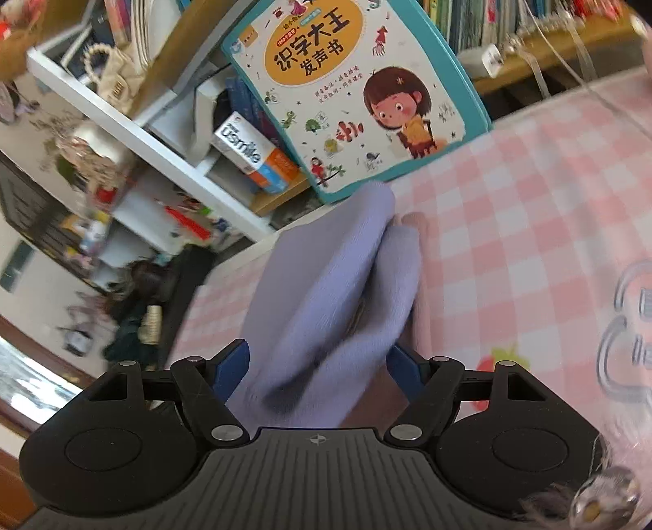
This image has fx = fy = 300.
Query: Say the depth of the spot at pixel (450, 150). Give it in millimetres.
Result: 282 millimetres
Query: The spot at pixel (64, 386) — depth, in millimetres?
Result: 1718 millimetres
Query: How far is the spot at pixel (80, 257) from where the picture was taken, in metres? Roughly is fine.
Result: 1.63 metres
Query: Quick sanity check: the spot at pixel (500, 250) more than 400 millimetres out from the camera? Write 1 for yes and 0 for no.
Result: 0
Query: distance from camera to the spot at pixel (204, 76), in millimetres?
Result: 547 millimetres
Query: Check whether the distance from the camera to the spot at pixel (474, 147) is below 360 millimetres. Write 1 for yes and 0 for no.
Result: 1
